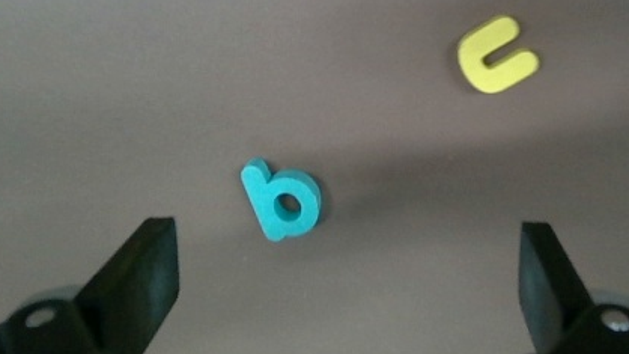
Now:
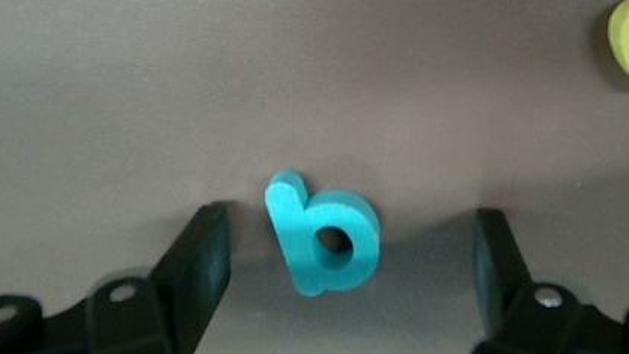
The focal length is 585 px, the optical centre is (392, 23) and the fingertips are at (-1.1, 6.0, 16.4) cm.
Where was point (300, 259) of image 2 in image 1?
[267, 217]
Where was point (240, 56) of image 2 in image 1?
[218, 85]
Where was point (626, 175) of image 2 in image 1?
[479, 149]
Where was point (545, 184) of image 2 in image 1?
[428, 158]
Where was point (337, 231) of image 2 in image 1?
[290, 196]
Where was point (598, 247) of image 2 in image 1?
[469, 199]
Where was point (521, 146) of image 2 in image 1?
[409, 134]
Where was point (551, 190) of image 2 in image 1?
[433, 162]
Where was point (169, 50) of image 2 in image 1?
[172, 83]
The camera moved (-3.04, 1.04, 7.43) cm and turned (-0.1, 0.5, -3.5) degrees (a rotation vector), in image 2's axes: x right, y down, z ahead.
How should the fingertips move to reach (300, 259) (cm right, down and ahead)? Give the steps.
Match in image 1: (267, 217)
Lens distortion: small
Corrected for the turn = (267, 217) rotated by (0.1, -0.5, 3.5) degrees = (250, 208)
Shift in y = 208 - 259 = -51 px
Pixels from centre = 208 - 23 = 185 px
Depth = (focal length · move down - pixels from centre · move ahead) / shift = (585 · 1.04 - 185 · 7.43) / (-51) = (608.4 - 1374.55) / (-51) = -766.15 / (-51) = 15.0 cm
Right of the camera = (x - centre x) · depth / focal length = (300 - 392) · 15.0 / 585 = -2.4 cm
Down from the camera = (y - centre y) · depth / focal length = (259 - 23) · 15.0 / 585 = 6.1 cm
Offset = (right, down, depth) - fingertips = (-2.4, 6.1, 15.0) - (-1.1, 6.0, 16.4) = (-1.3, 0.1, -1.4) cm
Would closing now pinch that exact spot? yes
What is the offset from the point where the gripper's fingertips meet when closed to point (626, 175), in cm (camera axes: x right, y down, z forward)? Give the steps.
Match in image 1: (479, 149)
Lens distortion: small
Corrected for the turn = (479, 149) rotated by (0.1, -0.5, 3.5) degrees = (466, 153)
Shift in x = 466 - 626 = -160 px
Pixels from centre = 466 - 392 = 74 px
Depth = (focal length · move right - pixels from centre · move ahead) / shift = (585 · (-3.04) - 74 · 7.43) / (-160) = (-1778.4 - 549.82) / (-160) = -2328.22 / (-160) = 14.6 cm
Right of the camera = (x - centre x) · depth / focal length = (626 - 392) · 14.6 / 585 = 5.8 cm
Down from the camera = (y - centre y) · depth / focal length = (175 - 23) · 14.6 / 585 = 3.8 cm
Offset = (right, down, depth) - fingertips = (5.8, 3.8, 14.6) - (-1.1, 6.0, 16.4) = (6.9, -2.2, -1.8) cm
Would closing now pinch that exact spot? no
